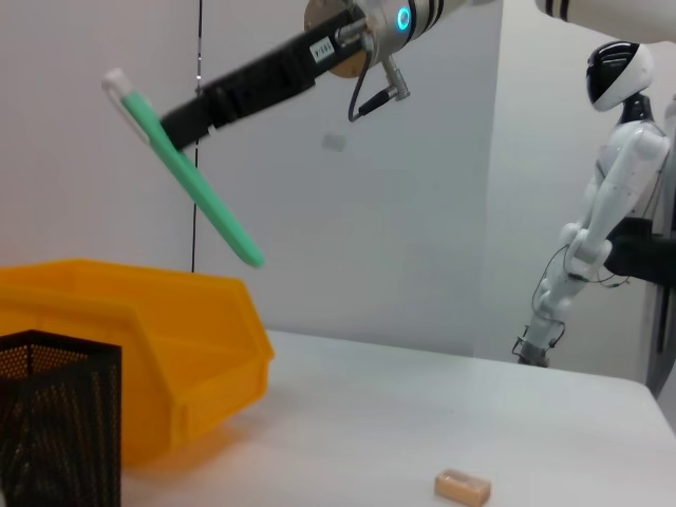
**Question:** Say whether pixel x=550, y=127 is located less than 600 cm from the camera that shot this.
Options: Yes | No
**Answer:** Yes

**Question:** what is distance of pixel x=663, y=295 to the camera
Options: 100 cm | 208 cm
**Answer:** 208 cm

**Question:** What's the distance to pixel x=270, y=323 from the camera position?
Options: 332 cm | 172 cm | 89 cm | 642 cm
**Answer:** 89 cm

**Question:** From pixel x=350, y=474, how far is pixel x=270, y=323?
Options: 291 cm | 155 cm | 83 cm | 44 cm
**Answer:** 44 cm

**Question:** What is the true 3D distance from pixel x=633, y=64 to pixel x=91, y=262?
Options: 122 cm | 172 cm
**Answer:** 172 cm

**Question:** Quick one: depth of pixel x=78, y=156?
Options: 14 cm | 24 cm | 68 cm | 40 cm
**Answer:** 68 cm

**Question:** camera to pixel x=633, y=64 distance pls
Options: 91 cm | 738 cm | 183 cm | 368 cm
**Answer:** 183 cm

